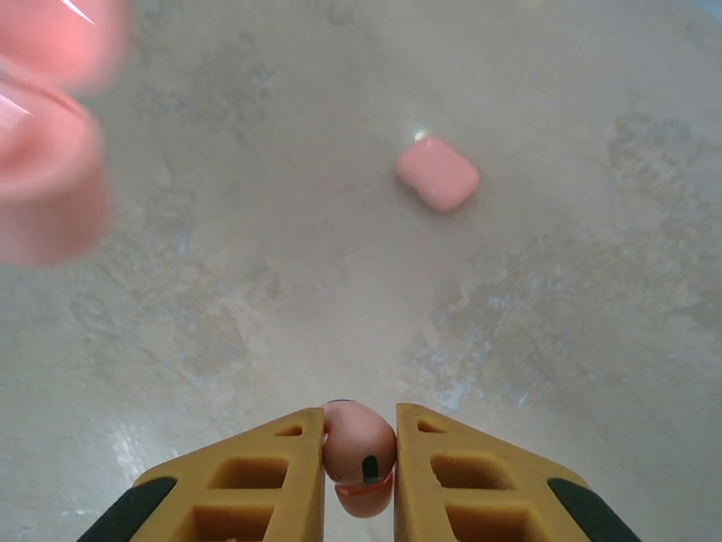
nearer the camera? the closed case at (438, 173) or the earbud at (359, 448) -> earbud
Which object, point (381, 447) or the table at (282, 294), has more distance to the camera? -> table at (282, 294)
Given 50cm, is point (292, 402) nearer the camera than that? True or false? -> True
Estimate the camera's range to point (209, 107). [cm] Digits only. -> 39.2
Is point (574, 164) nearer the camera than point (133, 390), or is it the reverse? -> point (133, 390)
